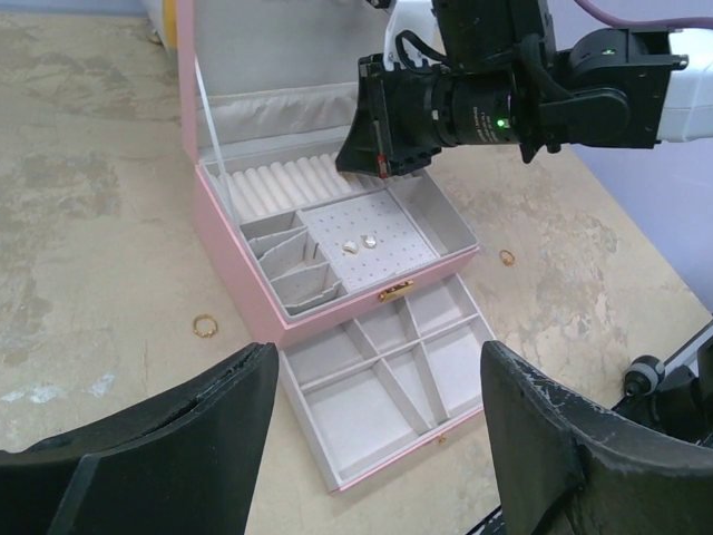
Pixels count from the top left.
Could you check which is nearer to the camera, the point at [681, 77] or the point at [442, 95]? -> Between the point at [681, 77] and the point at [442, 95], the one that comes first in depth is the point at [681, 77].
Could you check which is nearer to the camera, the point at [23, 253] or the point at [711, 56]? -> Between the point at [23, 253] and the point at [711, 56], the one that comes first in depth is the point at [711, 56].
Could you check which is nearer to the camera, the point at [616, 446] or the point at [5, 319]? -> Between the point at [616, 446] and the point at [5, 319], the one that comes first in depth is the point at [616, 446].
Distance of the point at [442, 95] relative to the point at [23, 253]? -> The vector from the point at [23, 253] to the point at [442, 95] has a length of 36.5 cm.
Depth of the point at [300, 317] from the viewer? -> The distance between the camera and the point at [300, 317] comes out to 37.3 cm.
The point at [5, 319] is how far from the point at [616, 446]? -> Measured in 3D, the distance from the point at [616, 446] to the point at [5, 319] is 44.6 cm.
